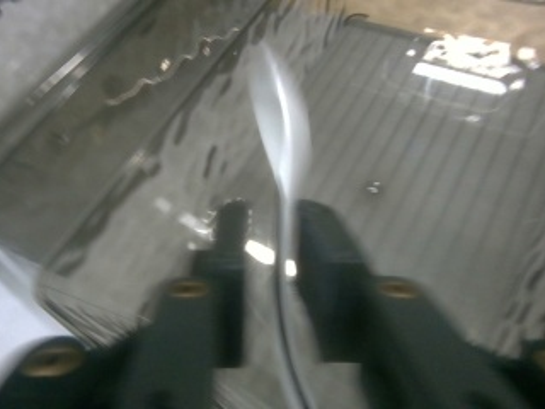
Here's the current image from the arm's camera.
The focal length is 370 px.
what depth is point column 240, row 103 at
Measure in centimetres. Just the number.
19.6
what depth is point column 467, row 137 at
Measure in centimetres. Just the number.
21.7
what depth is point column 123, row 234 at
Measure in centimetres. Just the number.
15.5
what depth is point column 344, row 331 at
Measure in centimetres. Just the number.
7.9
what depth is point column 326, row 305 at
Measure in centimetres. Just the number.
8.0
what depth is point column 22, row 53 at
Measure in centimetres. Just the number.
27.2
